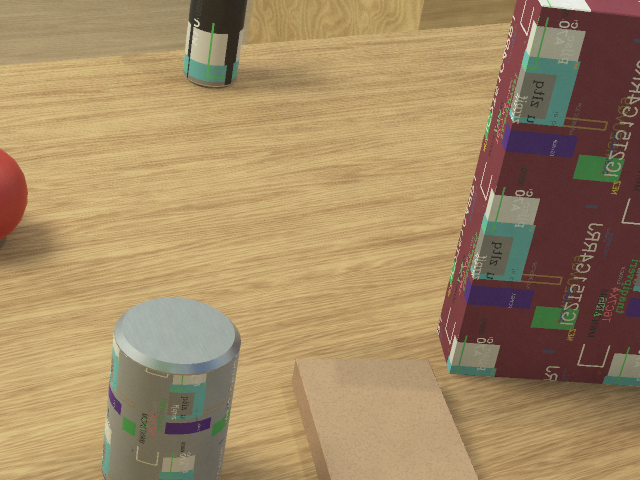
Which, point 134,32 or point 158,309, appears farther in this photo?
point 134,32

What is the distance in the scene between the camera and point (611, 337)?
998 mm

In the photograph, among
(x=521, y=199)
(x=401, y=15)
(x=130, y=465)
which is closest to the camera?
(x=130, y=465)

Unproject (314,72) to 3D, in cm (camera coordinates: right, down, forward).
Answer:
(-0.6, -17.0, 141.2)

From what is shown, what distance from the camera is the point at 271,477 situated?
87.7 cm

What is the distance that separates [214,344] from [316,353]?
0.677 ft

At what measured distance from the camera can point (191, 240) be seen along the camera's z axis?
3.616ft

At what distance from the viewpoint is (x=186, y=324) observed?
814 millimetres

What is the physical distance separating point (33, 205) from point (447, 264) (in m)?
0.337

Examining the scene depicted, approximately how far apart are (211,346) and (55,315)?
8.96 inches

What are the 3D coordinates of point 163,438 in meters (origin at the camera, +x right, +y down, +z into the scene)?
(-0.090, 0.115, 0.803)

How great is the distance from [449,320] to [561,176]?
0.495ft

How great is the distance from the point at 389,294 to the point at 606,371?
0.177 metres

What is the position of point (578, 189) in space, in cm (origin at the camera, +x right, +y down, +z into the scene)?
(17.3, -3.4, 92.8)

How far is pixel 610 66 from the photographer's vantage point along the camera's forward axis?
88.2cm

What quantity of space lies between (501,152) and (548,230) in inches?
2.68

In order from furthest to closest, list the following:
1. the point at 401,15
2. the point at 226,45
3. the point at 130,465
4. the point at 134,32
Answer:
the point at 134,32
the point at 401,15
the point at 226,45
the point at 130,465

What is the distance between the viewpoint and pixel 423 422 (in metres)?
0.912

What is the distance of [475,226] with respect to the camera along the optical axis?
964 mm

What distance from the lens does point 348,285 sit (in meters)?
1.081

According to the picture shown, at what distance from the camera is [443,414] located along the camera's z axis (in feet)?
3.028

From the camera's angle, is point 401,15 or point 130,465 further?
point 401,15
